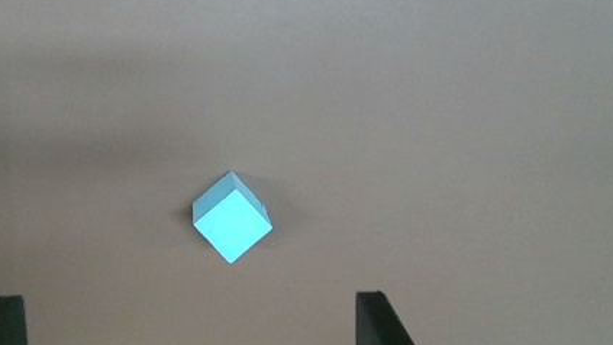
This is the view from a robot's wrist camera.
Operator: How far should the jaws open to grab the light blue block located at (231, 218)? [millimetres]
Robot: 64 mm
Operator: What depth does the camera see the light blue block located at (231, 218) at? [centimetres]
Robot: 57 cm
